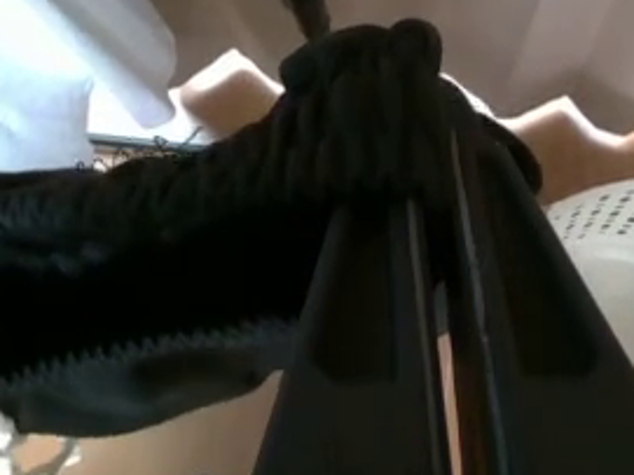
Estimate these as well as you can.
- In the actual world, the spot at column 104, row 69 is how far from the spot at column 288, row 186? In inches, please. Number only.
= 32
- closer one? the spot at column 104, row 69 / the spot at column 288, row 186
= spot at column 288, row 186
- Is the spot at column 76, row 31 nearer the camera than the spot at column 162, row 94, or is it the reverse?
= spot at column 76, row 31
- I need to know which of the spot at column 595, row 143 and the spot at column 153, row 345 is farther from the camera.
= spot at column 595, row 143
